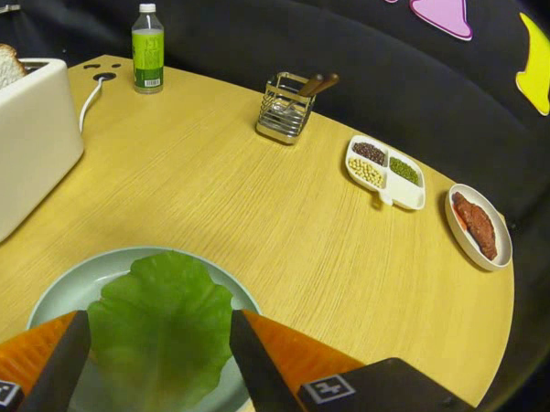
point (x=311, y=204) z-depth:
41.4 cm
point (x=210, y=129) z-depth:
48.3 cm
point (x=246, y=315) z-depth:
14.8 cm
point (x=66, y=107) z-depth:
25.8 cm
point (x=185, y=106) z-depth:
52.1 cm
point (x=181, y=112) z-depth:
50.1 cm
